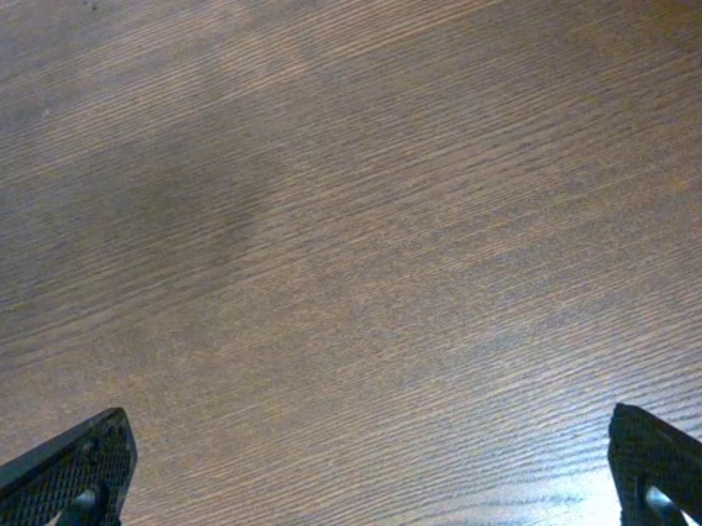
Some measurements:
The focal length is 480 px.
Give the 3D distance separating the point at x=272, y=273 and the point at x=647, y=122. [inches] Approx. 9.0 inches.
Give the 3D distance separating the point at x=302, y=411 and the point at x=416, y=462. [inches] Approx. 2.6 inches.
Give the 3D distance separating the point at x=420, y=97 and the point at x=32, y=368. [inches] Approx. 10.4 inches.
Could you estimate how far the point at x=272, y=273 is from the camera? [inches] Approx. 10.4 inches.
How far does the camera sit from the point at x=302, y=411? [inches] Approx. 9.9 inches.
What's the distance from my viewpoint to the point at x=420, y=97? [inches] Approx. 10.7 inches.
